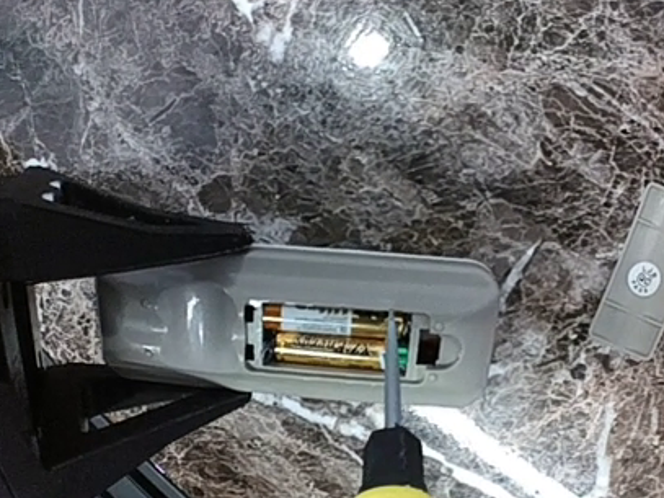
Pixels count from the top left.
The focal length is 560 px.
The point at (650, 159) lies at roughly 6.3 inches from the camera.
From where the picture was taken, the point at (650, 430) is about 6.4 inches away.
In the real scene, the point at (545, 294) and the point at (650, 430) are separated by 2.4 inches, point to point.
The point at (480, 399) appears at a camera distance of 7.3 inches.
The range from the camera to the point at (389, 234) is 7.8 inches.
